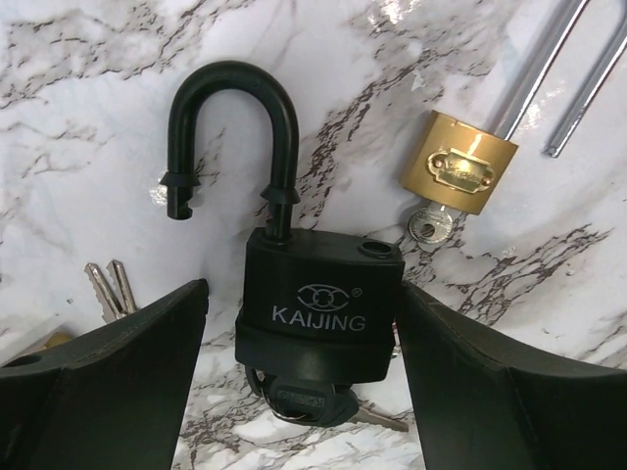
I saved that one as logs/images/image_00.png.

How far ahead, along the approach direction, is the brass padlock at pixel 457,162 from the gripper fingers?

Around 15 mm.

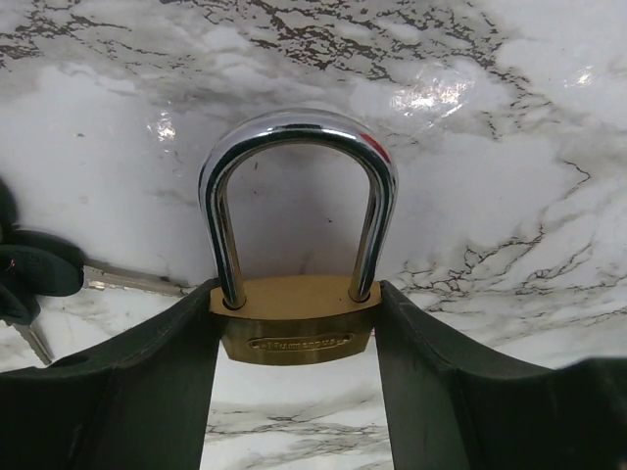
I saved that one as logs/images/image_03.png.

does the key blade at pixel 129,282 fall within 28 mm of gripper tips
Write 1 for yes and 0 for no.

0

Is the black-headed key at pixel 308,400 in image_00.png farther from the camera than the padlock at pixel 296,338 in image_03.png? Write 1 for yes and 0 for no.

1

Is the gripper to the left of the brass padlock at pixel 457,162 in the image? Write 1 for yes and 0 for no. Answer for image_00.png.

1

